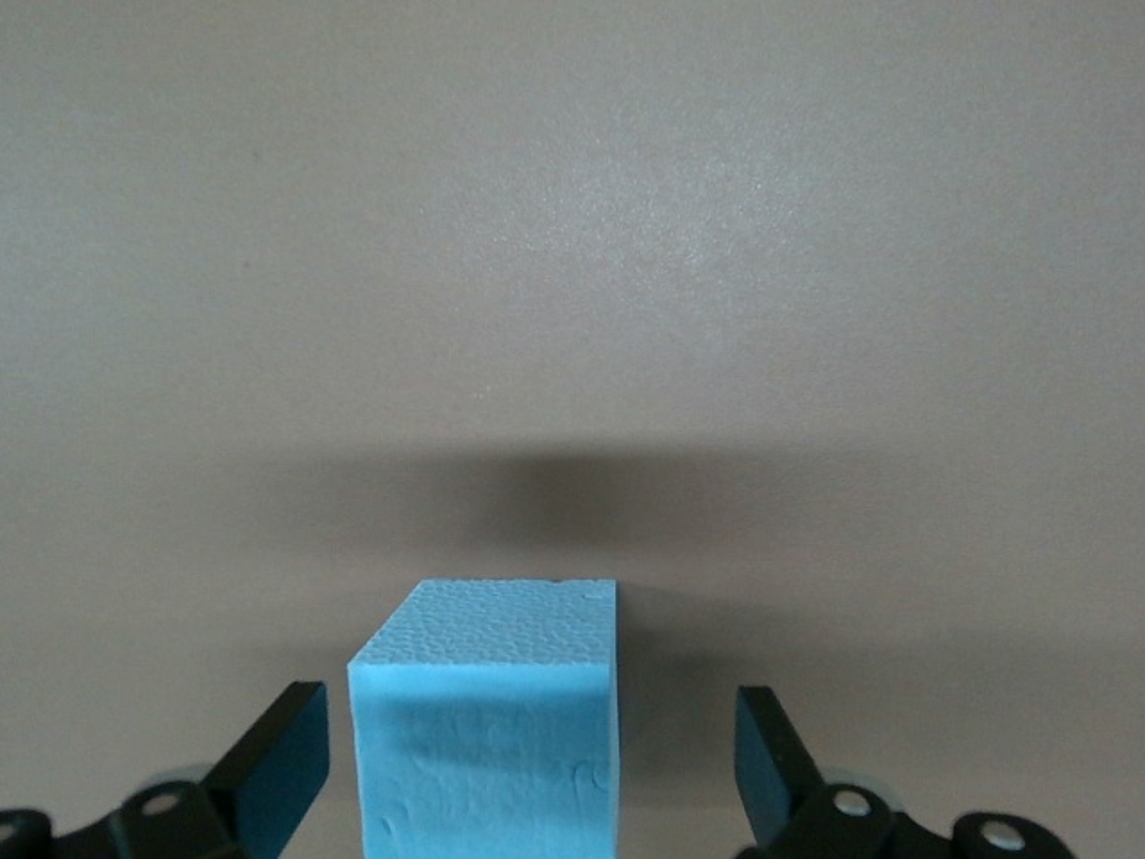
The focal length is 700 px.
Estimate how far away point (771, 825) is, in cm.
12.0
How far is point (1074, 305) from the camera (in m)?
0.181
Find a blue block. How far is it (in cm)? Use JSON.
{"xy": [483, 693], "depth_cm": 14.1}
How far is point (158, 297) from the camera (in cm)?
19.6
